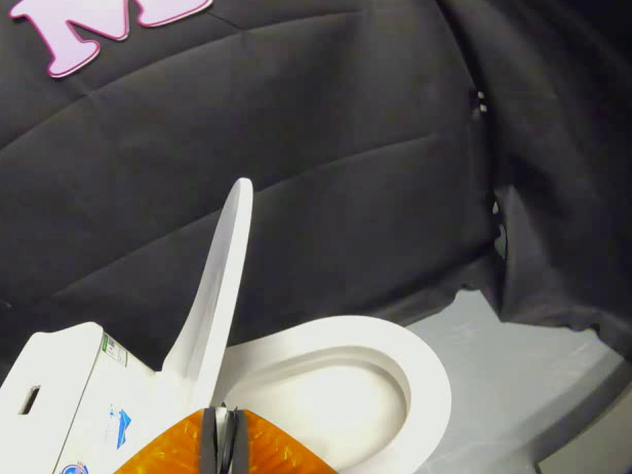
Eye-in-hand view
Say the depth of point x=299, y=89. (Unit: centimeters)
64.9 centimeters

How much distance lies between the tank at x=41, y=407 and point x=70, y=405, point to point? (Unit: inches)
2.4 inches

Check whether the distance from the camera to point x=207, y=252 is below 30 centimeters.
no

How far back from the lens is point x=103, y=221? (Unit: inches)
24.0 inches

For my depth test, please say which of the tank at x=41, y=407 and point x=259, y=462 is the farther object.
the tank at x=41, y=407

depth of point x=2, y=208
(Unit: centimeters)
49.9 centimeters

